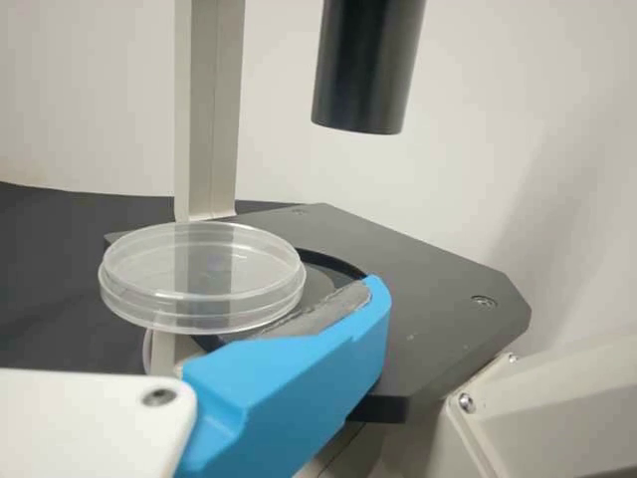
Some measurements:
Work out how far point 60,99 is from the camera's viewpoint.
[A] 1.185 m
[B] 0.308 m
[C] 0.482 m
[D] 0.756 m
D
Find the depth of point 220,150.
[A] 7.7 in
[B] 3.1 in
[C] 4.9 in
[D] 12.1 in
D
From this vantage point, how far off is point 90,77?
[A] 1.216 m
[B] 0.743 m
B
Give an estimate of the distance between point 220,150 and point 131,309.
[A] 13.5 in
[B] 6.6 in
B
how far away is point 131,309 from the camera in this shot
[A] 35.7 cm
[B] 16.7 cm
B
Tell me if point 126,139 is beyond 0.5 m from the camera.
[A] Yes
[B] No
A
